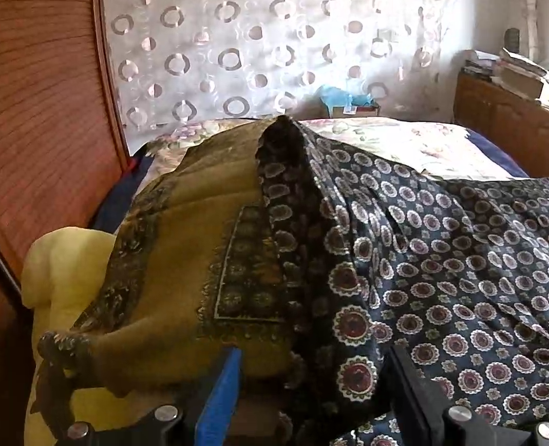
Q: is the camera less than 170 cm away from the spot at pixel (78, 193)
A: Yes
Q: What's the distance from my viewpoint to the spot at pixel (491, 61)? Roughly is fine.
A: 152 cm
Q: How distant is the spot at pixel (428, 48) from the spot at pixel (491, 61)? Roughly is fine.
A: 43 cm
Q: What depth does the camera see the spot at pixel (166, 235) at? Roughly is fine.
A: 20 cm
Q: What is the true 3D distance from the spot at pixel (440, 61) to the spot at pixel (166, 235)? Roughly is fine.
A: 226 cm
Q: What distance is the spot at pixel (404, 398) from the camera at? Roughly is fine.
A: 7 cm
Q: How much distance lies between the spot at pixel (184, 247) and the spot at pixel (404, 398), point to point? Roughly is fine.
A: 14 cm
